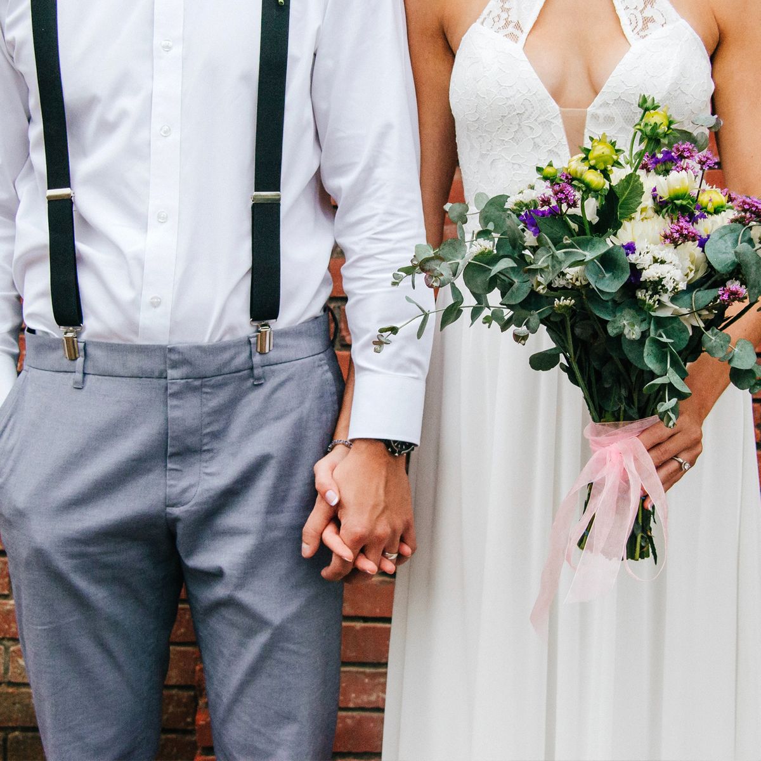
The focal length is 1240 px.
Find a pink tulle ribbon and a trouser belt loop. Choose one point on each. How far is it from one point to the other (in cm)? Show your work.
Pink tulle ribbon: pixel (609, 513), depth ≈ 140.2 cm
Trouser belt loop: pixel (79, 368), depth ≈ 146.7 cm
Offset in the image plane ≈ 63.6 cm
Depth offset = 146.7 − 140.2 = 6.5 cm
Total distance = √(offset in the image plane² + depth offset²) = √(63.6² + 6.5²) = 63.9 cm
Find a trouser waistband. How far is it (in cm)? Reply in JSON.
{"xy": [179, 354], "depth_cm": 145.3}
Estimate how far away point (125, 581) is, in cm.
150.0
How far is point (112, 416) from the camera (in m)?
1.455
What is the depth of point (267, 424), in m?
1.477
